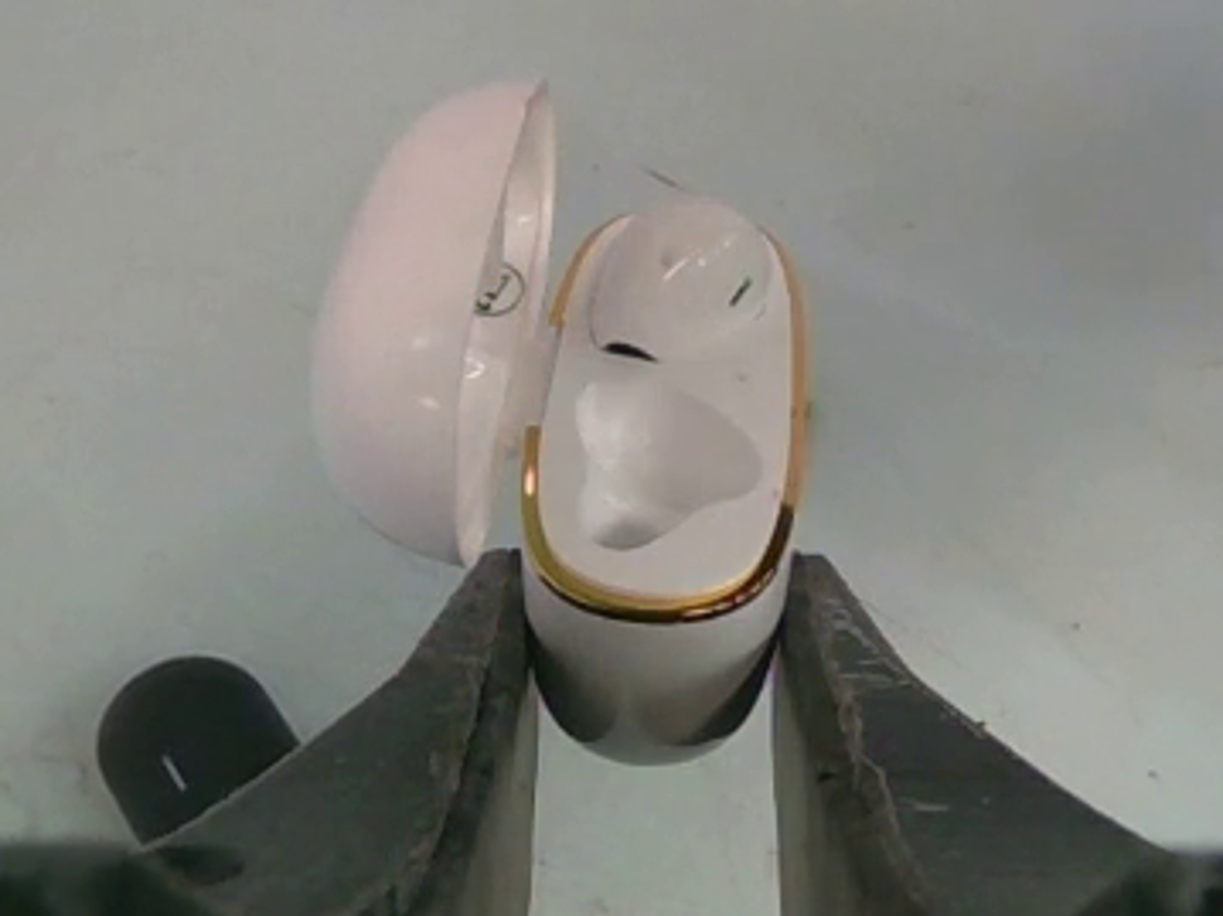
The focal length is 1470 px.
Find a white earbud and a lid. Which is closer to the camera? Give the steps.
White earbud: at (689, 260), depth: about 13.2 cm
Lid: at (437, 270), depth: about 11.1 cm
Depths: 11.1 < 13.2
Closer: lid
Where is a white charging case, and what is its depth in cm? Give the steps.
Location: (468, 372)
Edge pixels: (339, 269), (789, 564)
Span in the image = sqrt((789 - 339)^2 + (564 - 269)^2) = 538 px
Actual span: about 4.1 cm
Depth = focal length * actual span / span in the image = 1470 * 4.1 / 538 = 11.2 cm
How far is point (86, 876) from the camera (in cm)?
4.1
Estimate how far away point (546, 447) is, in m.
0.118
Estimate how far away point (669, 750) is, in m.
0.124
